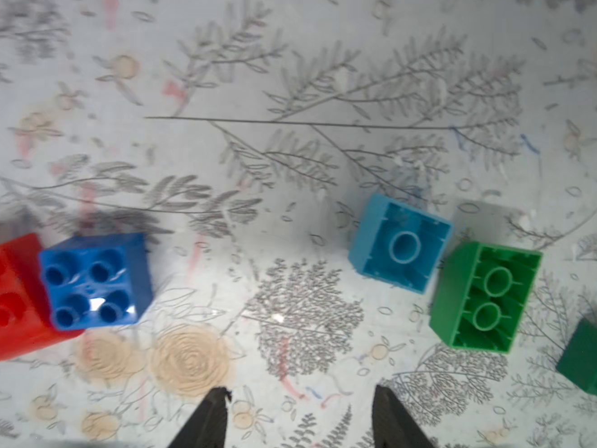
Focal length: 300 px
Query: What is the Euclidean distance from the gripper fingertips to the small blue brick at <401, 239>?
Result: 73mm in a straight line.
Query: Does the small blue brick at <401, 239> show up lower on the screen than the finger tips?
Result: No.
